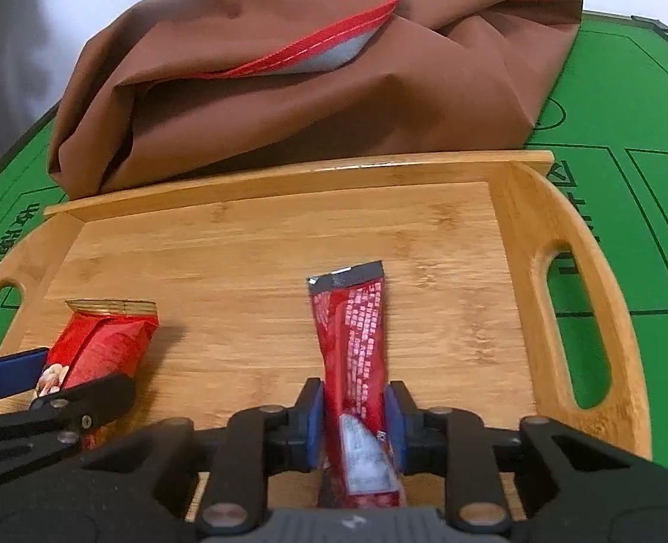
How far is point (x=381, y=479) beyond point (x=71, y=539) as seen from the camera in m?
0.078 m
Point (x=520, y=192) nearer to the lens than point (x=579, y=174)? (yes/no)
yes
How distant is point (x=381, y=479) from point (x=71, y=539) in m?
0.096 m
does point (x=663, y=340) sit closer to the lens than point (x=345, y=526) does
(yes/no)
no
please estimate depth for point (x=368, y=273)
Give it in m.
0.203 m
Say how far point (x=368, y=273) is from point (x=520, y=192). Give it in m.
0.099 m
